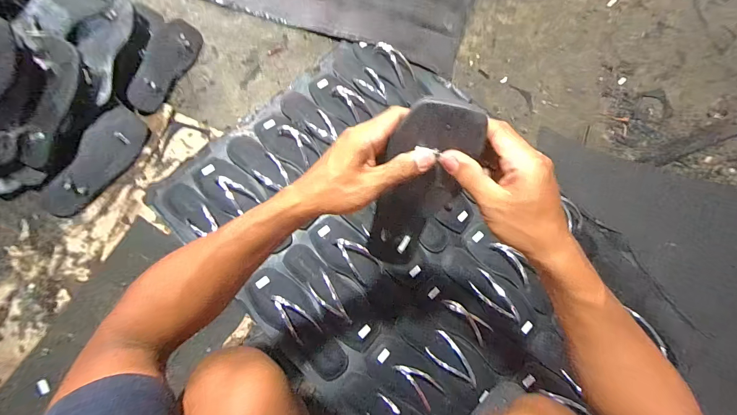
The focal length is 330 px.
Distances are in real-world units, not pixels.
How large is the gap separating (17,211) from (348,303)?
0.691 m

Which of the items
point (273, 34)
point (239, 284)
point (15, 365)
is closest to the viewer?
point (239, 284)

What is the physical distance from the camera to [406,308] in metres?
0.686

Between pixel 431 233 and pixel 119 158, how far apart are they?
674 mm

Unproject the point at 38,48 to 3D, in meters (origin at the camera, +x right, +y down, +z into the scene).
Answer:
(-0.580, -0.279, 0.587)

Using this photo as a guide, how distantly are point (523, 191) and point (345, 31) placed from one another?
0.711 m

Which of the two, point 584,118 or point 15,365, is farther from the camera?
point 584,118

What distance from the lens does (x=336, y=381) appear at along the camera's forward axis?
63.4 cm

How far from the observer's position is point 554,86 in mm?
866

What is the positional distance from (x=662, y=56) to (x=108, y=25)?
134.3 cm

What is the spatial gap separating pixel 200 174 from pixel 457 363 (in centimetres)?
64.9

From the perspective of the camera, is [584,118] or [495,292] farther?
[584,118]

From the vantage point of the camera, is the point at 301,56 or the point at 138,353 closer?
the point at 138,353

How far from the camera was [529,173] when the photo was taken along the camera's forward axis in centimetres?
28.2

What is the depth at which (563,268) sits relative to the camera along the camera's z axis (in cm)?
29.1

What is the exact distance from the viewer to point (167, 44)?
0.754 m

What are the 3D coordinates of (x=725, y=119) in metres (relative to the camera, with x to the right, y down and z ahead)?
(0.965, -0.238, 0.905)

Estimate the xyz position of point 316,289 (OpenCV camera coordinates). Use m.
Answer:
(-0.106, 0.165, 0.676)

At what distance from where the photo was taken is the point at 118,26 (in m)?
0.681

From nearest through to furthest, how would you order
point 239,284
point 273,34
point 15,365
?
1. point 239,284
2. point 15,365
3. point 273,34

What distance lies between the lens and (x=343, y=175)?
30.3 cm

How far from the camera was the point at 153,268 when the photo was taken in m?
0.327

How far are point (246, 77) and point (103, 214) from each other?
43.3 cm
